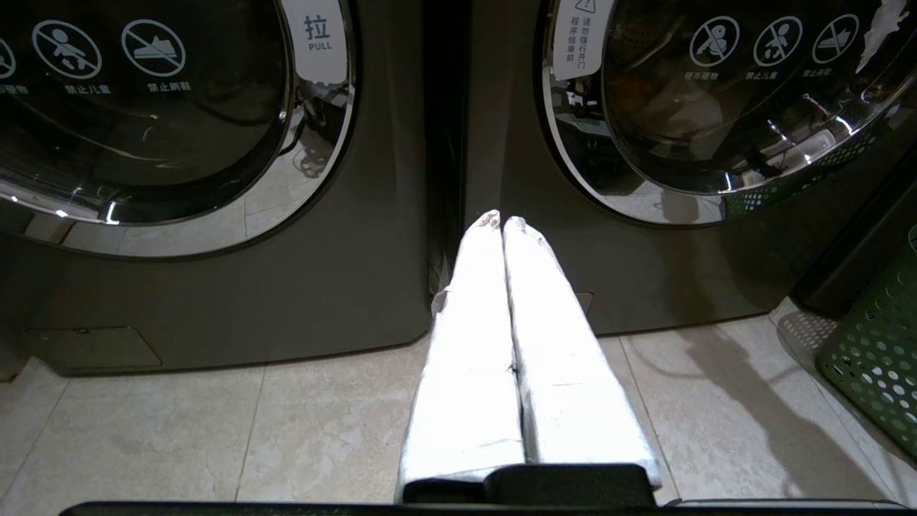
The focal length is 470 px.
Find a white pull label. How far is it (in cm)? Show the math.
Position in the image: (574, 45)
Edges: (554, 34), (603, 42)
Span in pixels = √((603 − 554)² + (42 − 34)²) = 50 px
Physical span ≈ 5.5 cm
Depth = focal length × physical span ÷ span in pixels = 470 × 5.5 ÷ 50 = 51.7 cm
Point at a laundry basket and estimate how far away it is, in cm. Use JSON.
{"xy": [867, 353], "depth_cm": 75.9}
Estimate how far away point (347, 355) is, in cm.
88.4
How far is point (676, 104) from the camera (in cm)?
57.5
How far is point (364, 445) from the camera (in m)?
0.769
